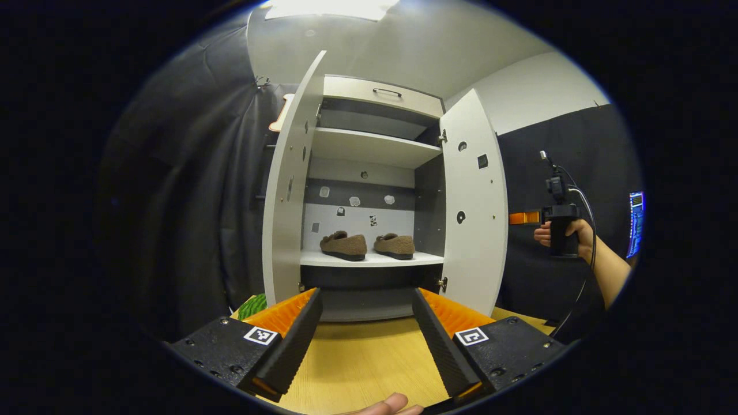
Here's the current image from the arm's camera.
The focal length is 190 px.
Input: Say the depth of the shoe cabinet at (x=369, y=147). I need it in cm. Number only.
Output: 66.3
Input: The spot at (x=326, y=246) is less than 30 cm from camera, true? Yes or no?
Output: no
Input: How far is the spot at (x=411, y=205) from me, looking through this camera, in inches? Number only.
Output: 34.2
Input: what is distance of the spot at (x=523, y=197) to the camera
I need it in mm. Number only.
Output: 952
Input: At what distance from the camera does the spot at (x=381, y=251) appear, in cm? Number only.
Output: 66.8
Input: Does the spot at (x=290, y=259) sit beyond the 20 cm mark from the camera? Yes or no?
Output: yes
